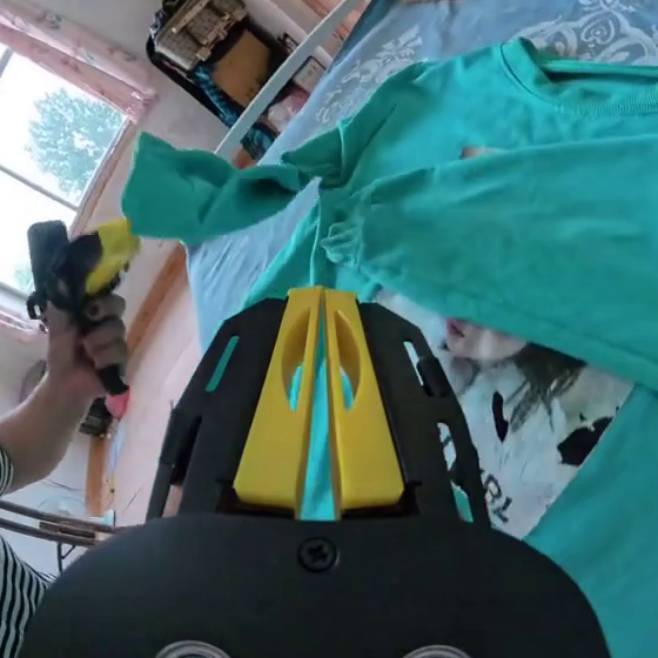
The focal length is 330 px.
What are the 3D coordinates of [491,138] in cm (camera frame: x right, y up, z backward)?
(15.6, 17.6, -25.4)

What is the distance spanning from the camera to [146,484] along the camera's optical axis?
1846 millimetres

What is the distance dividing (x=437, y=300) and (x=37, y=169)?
3.338 meters

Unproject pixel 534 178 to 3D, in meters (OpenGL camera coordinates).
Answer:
(0.165, 0.116, -0.214)

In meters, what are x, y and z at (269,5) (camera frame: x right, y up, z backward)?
(-0.278, 1.567, -1.089)

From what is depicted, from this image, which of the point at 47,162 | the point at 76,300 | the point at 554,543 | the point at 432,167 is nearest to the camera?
the point at 554,543

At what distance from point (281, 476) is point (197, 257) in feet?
2.361

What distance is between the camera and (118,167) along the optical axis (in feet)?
6.777

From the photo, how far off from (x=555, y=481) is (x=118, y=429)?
3386 mm

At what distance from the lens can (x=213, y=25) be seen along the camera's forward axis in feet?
3.883

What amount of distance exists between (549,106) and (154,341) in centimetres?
301.9

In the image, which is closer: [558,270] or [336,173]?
[558,270]

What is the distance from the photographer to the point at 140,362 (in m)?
2.769

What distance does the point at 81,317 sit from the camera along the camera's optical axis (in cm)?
23.6

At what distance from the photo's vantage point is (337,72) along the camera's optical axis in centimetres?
57.3

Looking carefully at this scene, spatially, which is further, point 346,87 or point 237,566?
point 346,87

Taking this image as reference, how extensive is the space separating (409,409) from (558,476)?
0.153m

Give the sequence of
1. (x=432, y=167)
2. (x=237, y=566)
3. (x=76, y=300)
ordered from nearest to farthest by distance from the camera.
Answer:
(x=237, y=566)
(x=76, y=300)
(x=432, y=167)

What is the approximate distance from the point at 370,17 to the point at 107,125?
251.3cm

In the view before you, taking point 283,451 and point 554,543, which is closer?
point 283,451

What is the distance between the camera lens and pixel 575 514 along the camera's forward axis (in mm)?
139

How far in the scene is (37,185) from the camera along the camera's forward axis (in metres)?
1.982

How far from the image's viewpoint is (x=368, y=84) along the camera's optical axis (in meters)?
0.471
